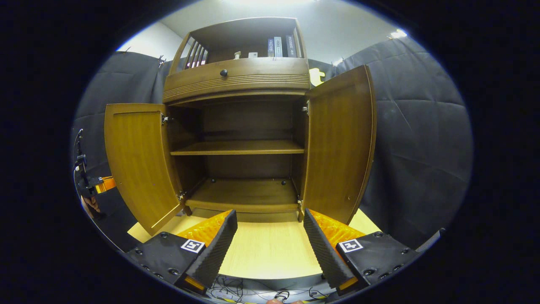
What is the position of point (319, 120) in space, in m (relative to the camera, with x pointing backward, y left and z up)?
(-0.348, -0.134, 0.108)

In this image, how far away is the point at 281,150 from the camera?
0.450 meters

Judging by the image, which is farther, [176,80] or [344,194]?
[176,80]

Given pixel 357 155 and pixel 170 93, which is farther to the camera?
pixel 170 93

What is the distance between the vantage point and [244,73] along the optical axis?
1.212ft

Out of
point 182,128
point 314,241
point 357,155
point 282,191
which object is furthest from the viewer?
point 282,191

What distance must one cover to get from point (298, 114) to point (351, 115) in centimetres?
38.9

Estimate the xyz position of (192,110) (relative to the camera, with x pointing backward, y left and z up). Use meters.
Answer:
(-0.594, 0.414, 0.269)

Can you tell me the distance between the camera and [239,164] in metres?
0.838

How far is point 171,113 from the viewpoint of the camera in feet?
1.415

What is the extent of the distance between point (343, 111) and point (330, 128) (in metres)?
0.070

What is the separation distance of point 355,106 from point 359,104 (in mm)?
12

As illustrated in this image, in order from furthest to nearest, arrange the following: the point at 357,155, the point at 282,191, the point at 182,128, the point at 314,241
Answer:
1. the point at 282,191
2. the point at 182,128
3. the point at 357,155
4. the point at 314,241

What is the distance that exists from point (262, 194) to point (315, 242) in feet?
1.945

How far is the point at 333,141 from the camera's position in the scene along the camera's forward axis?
28.0 centimetres

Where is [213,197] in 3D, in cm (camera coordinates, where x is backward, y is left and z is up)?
(-60.6, 28.6, -23.9)

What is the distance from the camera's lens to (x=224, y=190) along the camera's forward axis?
691 millimetres

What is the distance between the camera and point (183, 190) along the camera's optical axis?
0.534 metres

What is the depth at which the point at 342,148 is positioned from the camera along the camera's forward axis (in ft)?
0.804

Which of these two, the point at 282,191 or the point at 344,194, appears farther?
the point at 282,191

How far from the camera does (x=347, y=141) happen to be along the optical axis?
22.5 cm

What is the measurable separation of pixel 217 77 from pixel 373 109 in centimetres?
46.2

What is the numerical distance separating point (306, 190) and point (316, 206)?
0.103 meters
